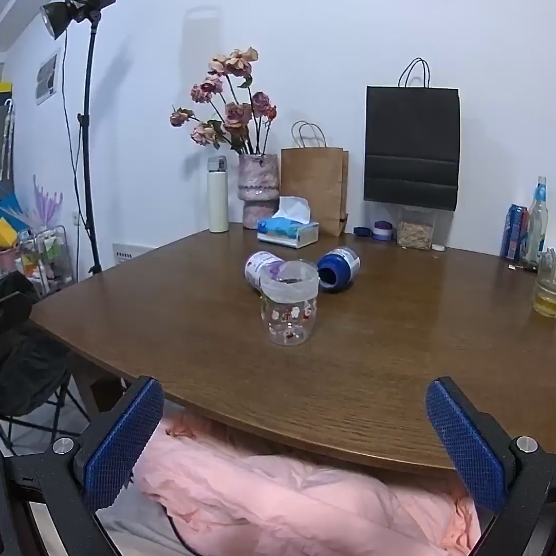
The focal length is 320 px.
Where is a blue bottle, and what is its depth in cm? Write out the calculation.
Position in the image: (338, 266)
Edges: (336, 247), (341, 289)
Apparent span = √((341 - 336)² + (289 - 247)²) = 42 px
True span ≈ 7.3 cm
Distance = focal length · true span / apparent span = 320 · 7.3 / 42 = 55.6 cm
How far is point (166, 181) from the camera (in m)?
1.18
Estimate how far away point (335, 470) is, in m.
0.27
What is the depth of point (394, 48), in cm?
70.8
